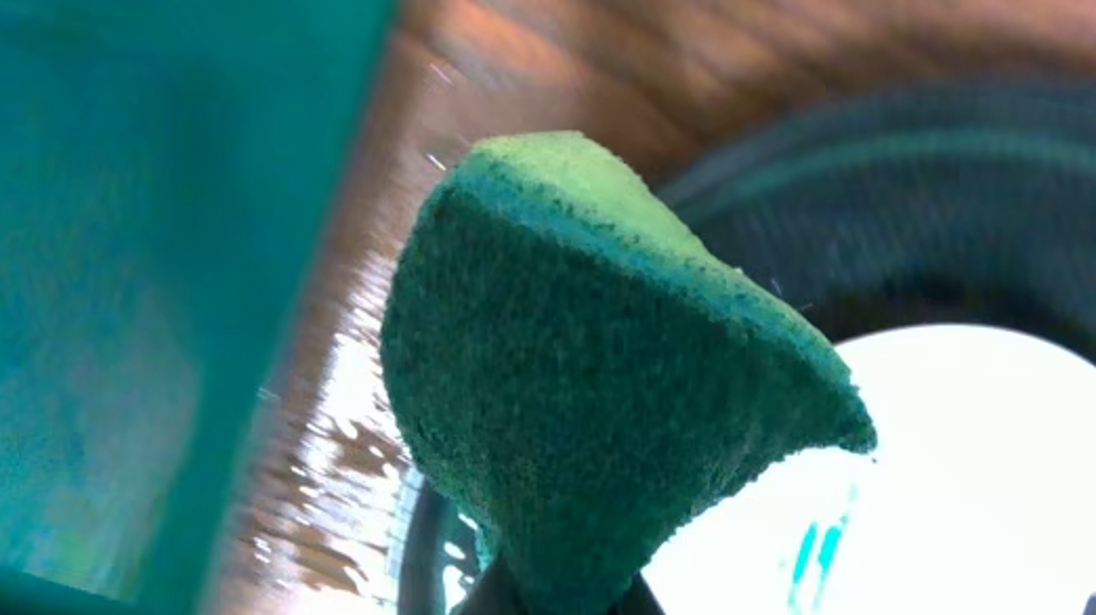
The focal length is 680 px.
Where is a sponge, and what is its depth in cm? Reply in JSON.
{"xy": [609, 378], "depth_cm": 7.4}
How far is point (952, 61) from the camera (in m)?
0.205
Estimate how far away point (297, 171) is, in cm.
20.1
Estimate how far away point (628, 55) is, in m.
0.199
